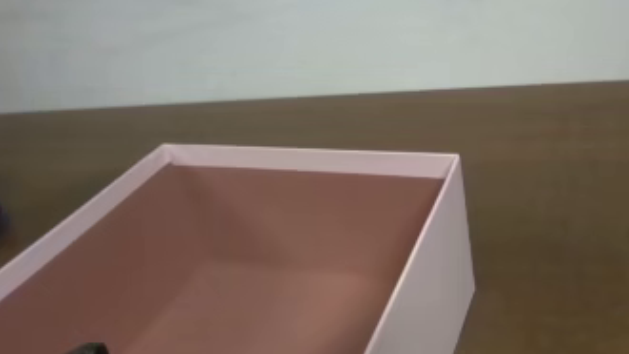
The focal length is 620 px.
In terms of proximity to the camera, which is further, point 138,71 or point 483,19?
point 138,71

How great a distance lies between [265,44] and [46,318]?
403mm

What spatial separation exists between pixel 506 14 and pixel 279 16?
0.23 m

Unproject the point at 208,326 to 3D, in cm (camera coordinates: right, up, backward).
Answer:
(-6.2, -9.0, -39.1)

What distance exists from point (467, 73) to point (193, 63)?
0.30 m

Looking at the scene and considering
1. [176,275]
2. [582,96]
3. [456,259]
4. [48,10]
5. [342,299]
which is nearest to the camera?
[456,259]

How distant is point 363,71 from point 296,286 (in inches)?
12.18

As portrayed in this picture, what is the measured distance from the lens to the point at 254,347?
1.203ft

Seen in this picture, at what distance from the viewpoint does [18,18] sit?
755mm

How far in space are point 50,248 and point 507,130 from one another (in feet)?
1.18

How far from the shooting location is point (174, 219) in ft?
1.36

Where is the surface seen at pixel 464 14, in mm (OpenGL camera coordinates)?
(145, 158, -579)

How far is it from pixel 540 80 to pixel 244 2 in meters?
0.31

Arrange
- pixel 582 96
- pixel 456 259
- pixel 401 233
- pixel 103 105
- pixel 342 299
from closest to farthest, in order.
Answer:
pixel 456 259
pixel 401 233
pixel 342 299
pixel 582 96
pixel 103 105

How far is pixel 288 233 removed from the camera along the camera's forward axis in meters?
0.40

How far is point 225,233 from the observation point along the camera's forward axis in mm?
424

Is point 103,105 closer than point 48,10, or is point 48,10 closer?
point 48,10

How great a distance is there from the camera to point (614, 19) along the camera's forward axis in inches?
21.01

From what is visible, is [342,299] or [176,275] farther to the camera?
[176,275]

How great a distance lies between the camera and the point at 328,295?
0.39m

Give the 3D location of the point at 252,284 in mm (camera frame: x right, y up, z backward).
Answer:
(-38, -70, -417)

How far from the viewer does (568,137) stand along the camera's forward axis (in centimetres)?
48.9

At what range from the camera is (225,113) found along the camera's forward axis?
0.69m
